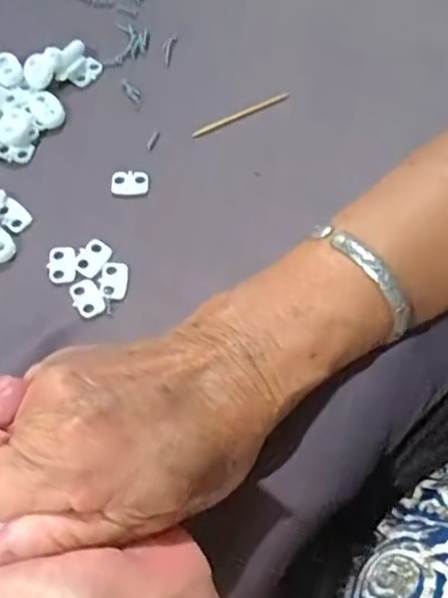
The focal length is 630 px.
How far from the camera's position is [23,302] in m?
0.296

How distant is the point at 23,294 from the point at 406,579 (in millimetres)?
214

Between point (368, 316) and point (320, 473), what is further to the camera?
point (320, 473)

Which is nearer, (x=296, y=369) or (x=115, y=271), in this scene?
(x=296, y=369)

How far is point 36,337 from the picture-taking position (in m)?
0.287

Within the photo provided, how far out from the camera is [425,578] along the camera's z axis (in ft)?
0.841

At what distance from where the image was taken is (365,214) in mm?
255

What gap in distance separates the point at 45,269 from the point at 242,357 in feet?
0.401

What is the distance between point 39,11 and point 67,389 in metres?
0.260

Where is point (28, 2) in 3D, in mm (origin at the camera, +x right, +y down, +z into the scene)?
(-109, -165, 368)

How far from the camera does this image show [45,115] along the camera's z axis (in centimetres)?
33.3

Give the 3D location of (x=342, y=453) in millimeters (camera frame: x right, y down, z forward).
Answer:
(66, 86, 346)

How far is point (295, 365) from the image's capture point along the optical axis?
0.756 feet

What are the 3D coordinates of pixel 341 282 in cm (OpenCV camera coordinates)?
(4.4, -0.6, 23.8)

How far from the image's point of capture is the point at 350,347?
0.235 meters

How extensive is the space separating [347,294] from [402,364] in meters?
0.107

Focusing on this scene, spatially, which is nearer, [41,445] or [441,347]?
[41,445]

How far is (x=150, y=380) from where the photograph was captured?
0.685 feet

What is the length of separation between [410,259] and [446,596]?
0.135 meters

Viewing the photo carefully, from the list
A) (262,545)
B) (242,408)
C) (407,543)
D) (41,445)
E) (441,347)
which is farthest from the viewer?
(262,545)

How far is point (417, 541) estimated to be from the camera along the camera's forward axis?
0.908ft

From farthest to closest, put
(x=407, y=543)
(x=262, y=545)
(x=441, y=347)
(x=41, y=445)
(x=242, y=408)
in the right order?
(x=262, y=545) > (x=441, y=347) > (x=407, y=543) > (x=242, y=408) > (x=41, y=445)

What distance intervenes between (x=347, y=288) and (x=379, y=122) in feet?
2.466
